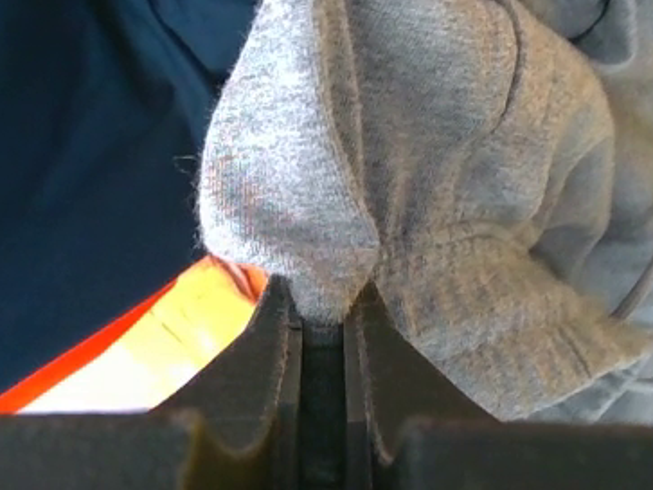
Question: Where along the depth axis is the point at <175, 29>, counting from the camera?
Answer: 14.1in

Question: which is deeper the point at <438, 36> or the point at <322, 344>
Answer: The point at <438, 36>

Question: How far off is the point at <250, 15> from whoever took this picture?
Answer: 13.7in

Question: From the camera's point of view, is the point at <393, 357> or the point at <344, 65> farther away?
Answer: The point at <344, 65>

